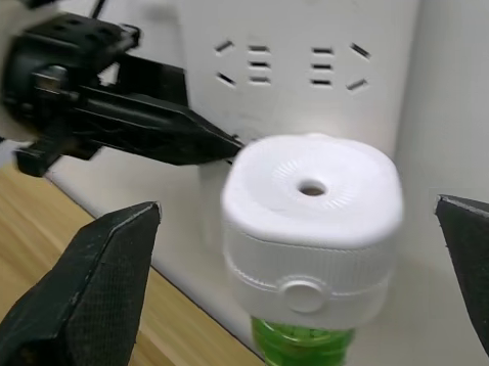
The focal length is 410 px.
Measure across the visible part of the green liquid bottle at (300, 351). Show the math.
True size ≈ 3.3 cm
Edge pixels: (257, 346), (344, 356)
Apparent size = sqrt((344 - 257)^2 + (356 - 346)^2) = 88 px
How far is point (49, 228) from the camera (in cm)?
47.6
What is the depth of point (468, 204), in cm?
9.1
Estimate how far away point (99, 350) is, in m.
0.068
